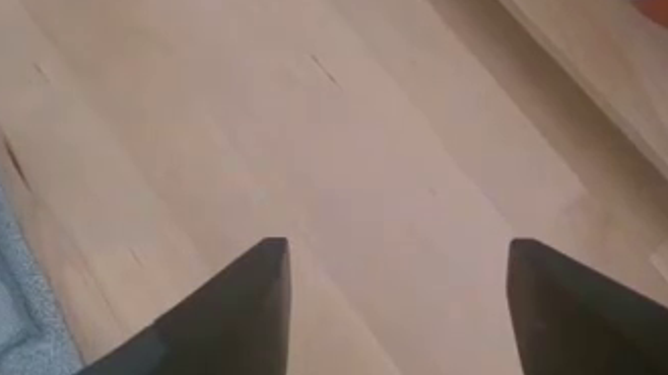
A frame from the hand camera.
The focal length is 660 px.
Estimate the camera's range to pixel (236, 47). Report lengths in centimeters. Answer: 37 cm
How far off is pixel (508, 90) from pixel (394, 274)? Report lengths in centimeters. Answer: 12 cm
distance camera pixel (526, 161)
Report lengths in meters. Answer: 0.36 m
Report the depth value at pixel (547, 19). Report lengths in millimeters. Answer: 330 mm
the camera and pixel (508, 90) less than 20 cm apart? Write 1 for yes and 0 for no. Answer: 0
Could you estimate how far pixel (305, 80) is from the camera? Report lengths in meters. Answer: 0.37 m
